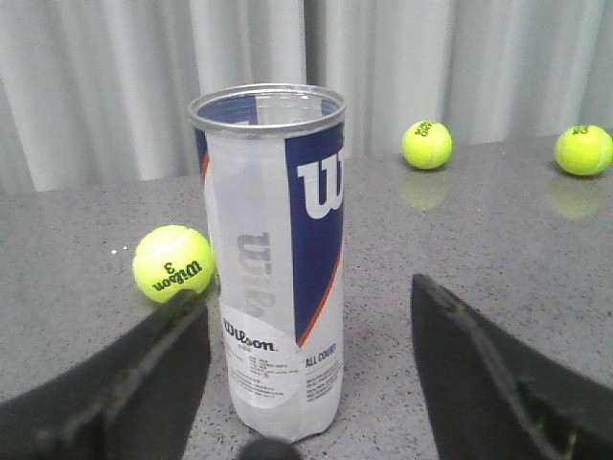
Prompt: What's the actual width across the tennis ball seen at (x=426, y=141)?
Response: Approximately 6.6 cm.

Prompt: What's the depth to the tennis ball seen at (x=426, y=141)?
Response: Approximately 63.1 cm.

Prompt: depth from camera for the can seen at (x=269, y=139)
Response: Approximately 19.9 cm.

